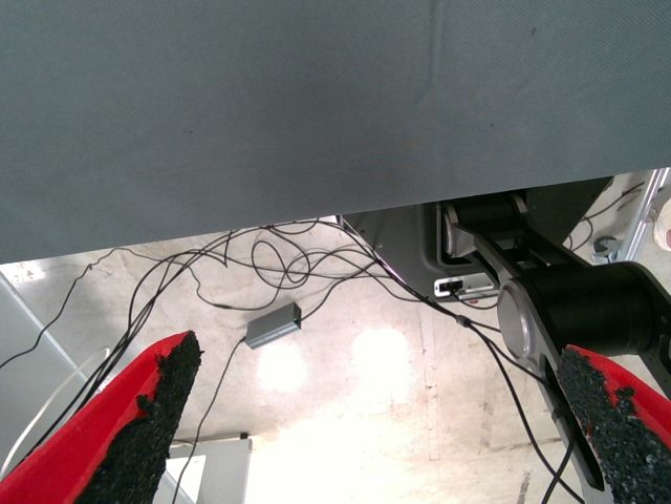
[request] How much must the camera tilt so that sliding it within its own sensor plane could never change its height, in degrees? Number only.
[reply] 36
